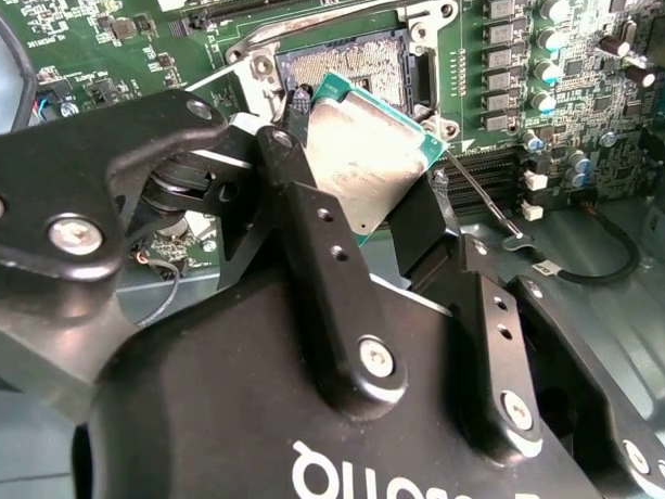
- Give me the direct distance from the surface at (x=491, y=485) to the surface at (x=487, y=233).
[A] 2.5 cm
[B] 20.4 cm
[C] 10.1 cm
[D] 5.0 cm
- [B] 20.4 cm
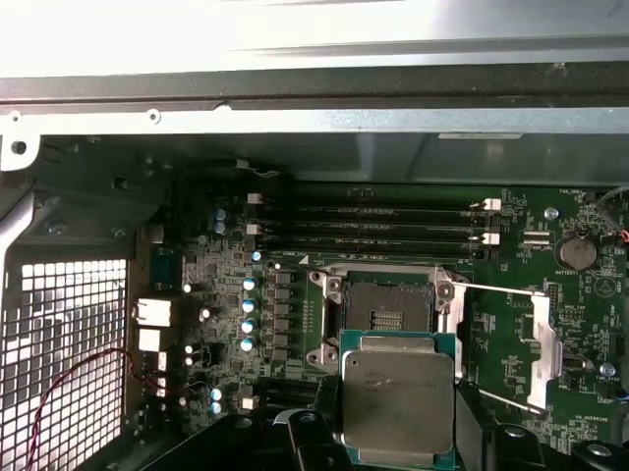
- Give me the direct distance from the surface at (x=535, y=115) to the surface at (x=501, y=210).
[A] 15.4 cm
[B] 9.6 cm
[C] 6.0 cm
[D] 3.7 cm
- [A] 15.4 cm
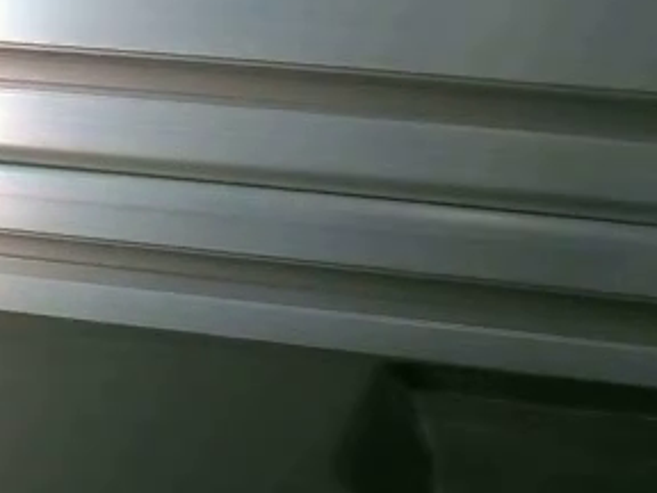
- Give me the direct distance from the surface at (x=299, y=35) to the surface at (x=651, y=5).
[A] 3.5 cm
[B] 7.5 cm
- [B] 7.5 cm
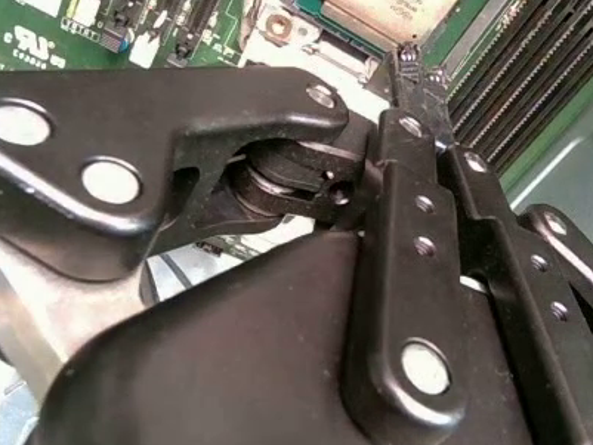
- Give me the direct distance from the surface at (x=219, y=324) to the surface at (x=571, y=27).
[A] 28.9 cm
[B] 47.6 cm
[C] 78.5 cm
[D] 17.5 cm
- [D] 17.5 cm
